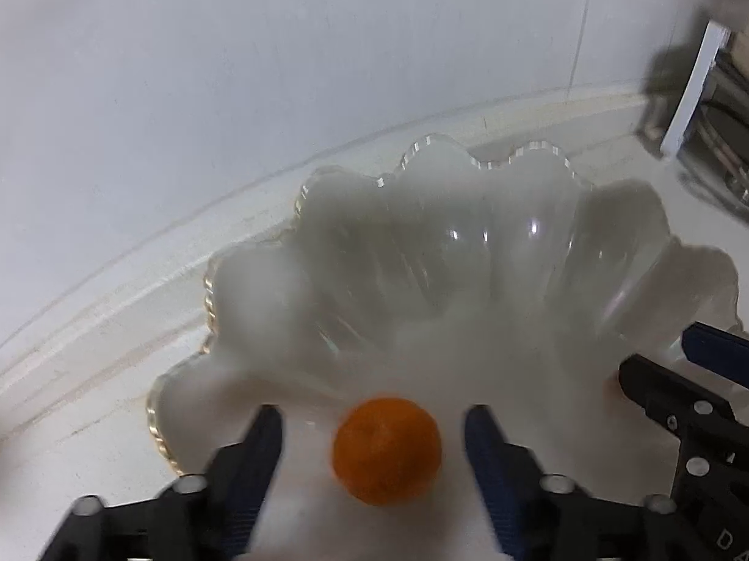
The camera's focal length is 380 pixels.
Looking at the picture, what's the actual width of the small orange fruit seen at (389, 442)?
Approximately 4.4 centimeters.
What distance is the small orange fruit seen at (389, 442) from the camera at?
Estimated at 13.9 centimeters.
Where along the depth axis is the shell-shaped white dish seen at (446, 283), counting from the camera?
Maybe 20.0 centimeters.
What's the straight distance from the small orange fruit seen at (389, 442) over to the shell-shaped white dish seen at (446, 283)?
Just about 9.7 centimeters.
